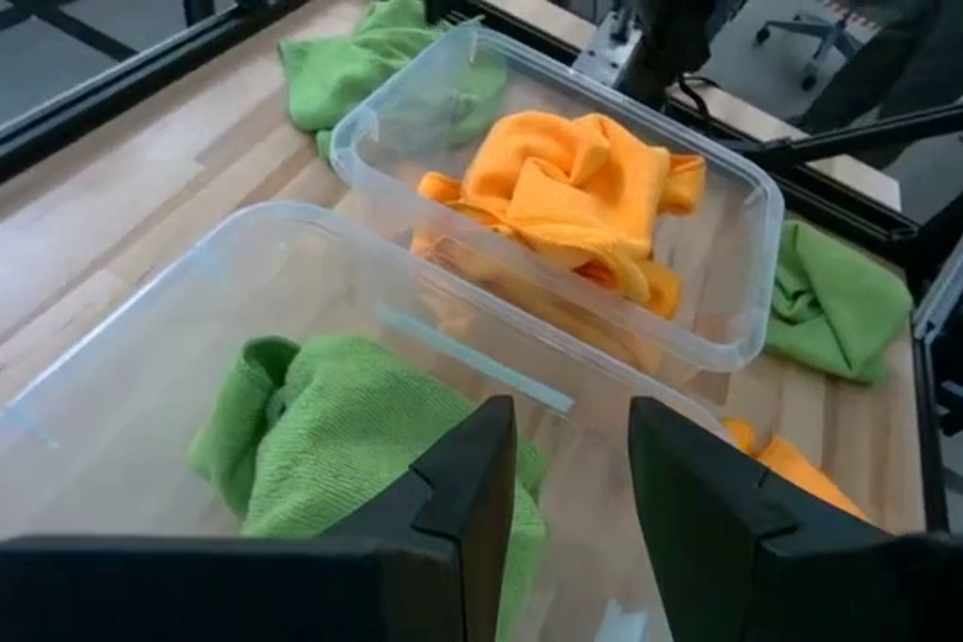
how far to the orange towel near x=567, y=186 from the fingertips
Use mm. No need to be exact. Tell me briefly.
Around 248 millimeters to the orange towel near x=567, y=186.
